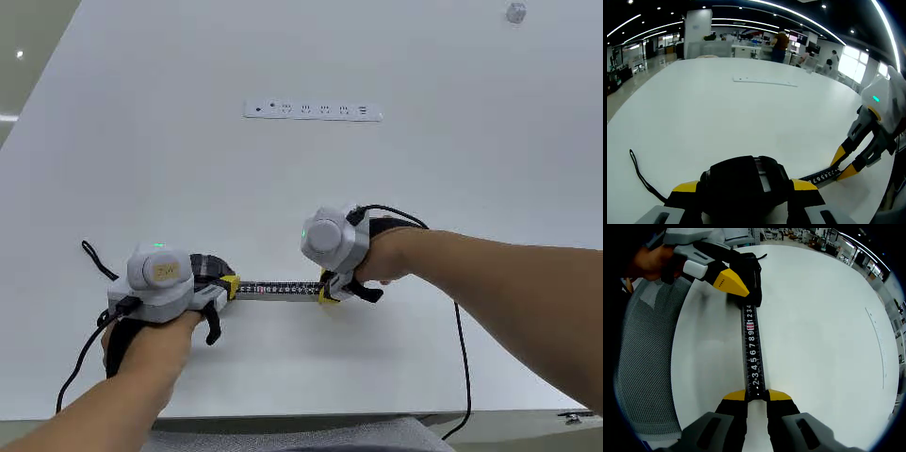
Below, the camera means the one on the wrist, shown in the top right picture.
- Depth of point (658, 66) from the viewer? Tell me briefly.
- Roughly 10.5 ft.
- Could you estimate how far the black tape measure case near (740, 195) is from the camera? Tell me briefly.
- 0.2 ft.
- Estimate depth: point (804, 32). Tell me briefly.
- The camera is 16.7 ft from point (804, 32).
